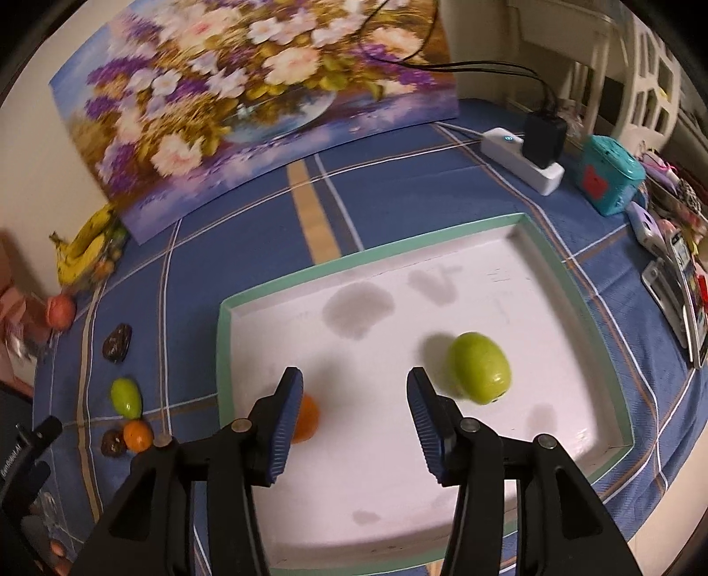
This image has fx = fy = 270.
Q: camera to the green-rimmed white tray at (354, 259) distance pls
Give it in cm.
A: Approximately 21.6 centimeters.
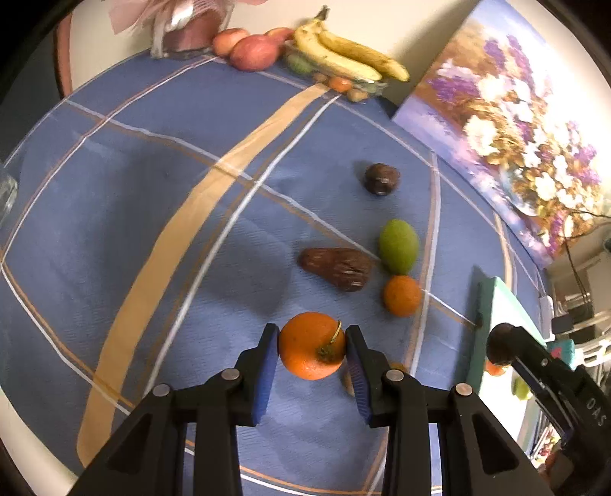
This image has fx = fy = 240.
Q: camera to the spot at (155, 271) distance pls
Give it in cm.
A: Approximately 14.1 centimeters.
